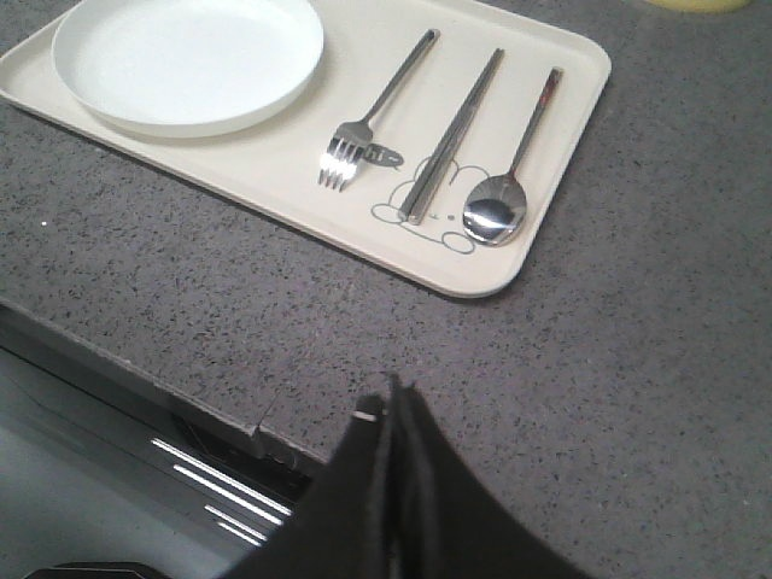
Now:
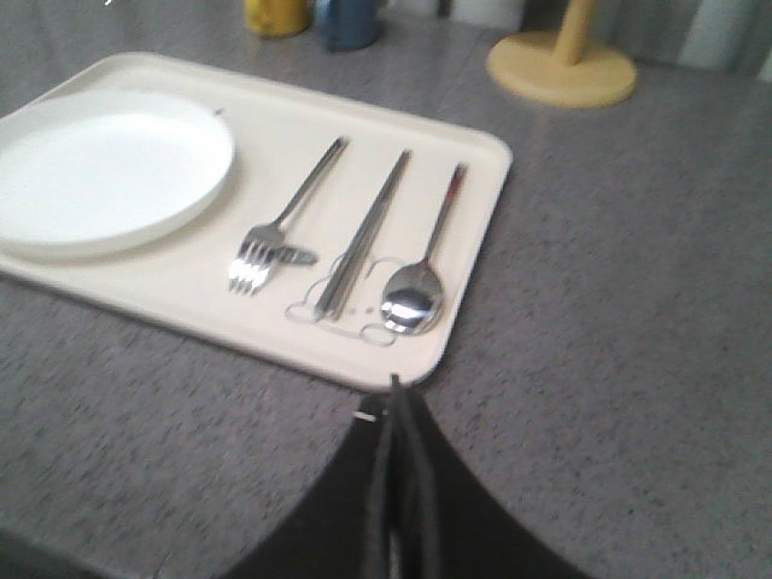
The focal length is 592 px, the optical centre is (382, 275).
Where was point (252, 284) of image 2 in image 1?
[340, 180]
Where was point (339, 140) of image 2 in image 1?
[430, 33]
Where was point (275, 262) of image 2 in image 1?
[362, 160]
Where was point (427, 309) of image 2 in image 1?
[508, 222]
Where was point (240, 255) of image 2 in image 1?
[329, 150]
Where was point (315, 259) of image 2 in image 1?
[400, 161]
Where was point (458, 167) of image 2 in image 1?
[553, 72]
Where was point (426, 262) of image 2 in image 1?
[511, 174]
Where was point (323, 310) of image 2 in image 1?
[407, 214]
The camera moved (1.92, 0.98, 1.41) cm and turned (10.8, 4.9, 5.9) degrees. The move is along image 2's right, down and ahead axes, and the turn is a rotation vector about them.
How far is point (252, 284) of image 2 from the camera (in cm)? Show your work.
In image 1: (340, 180)
Lens distortion: small
Without the rotation = (340, 180) rotated by (-10.8, -4.9, -5.9) degrees = (286, 299)
Disparity in x = 286 - 252 = 34 px
Pixels from centre = 286 - 382 = -96 px
Depth = (focal length × move right - pixels from centre × move ahead) / disparity = (592 × 1.92 - (-96) × 1.41) / 34 = (1136.64 - (-135.36)) / 34 = 1272 / 34 = 37.4 cm
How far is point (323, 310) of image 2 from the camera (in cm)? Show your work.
In image 1: (407, 214)
Lens distortion: small
Without the rotation = (407, 214) rotated by (-10.8, -4.9, -5.9) degrees = (356, 326)
Disparity in x = 356 - 323 = 33 px
Pixels from centre = 356 - 382 = -26 px
Depth = (focal length × move right - pixels from centre × move ahead) / disparity = (592 × 1.92 - (-26) × 1.41) / 33 = (1136.64 - (-36.66)) / 33 = 1173.3 / 33 = 35.6 cm
